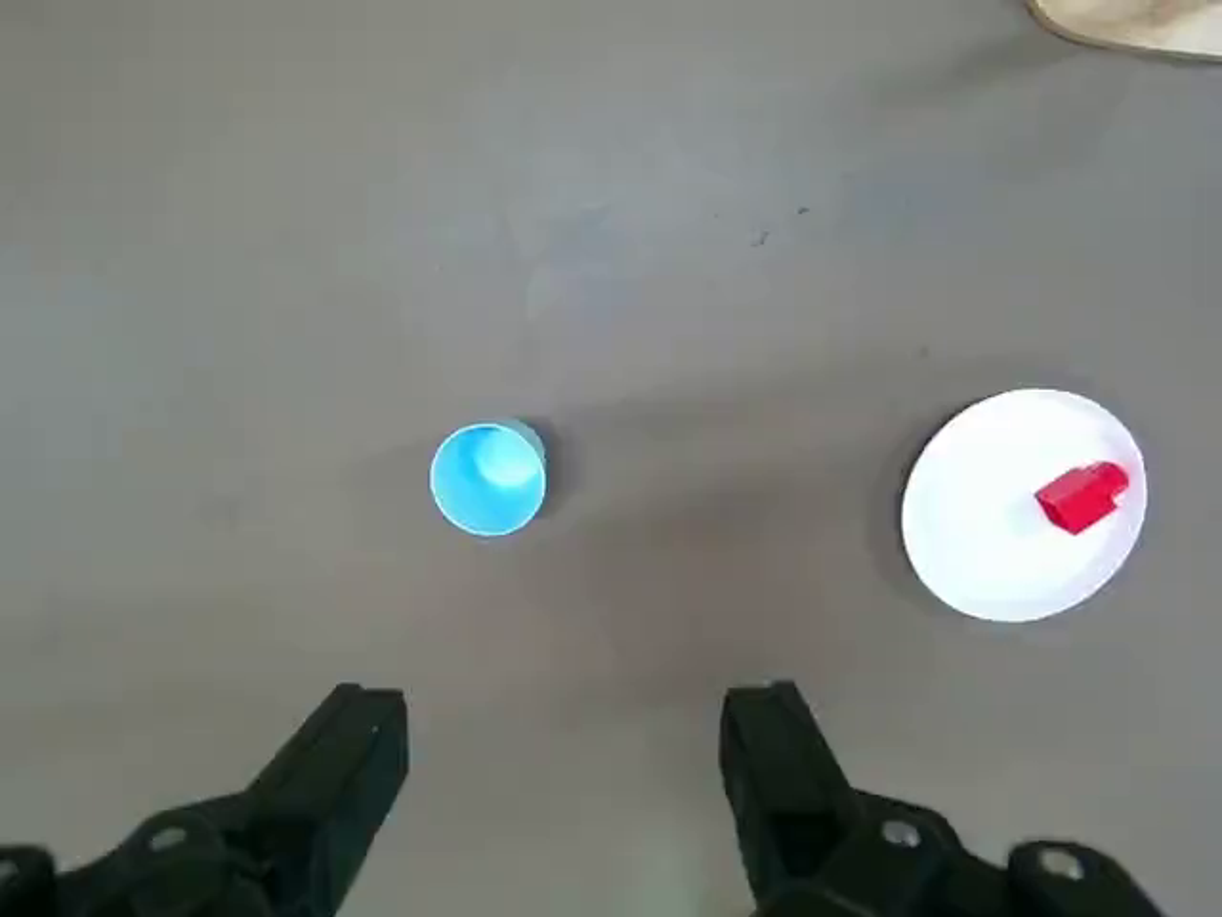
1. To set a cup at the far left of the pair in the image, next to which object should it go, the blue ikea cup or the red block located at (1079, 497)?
The blue ikea cup.
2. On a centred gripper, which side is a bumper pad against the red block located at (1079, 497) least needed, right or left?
Left.
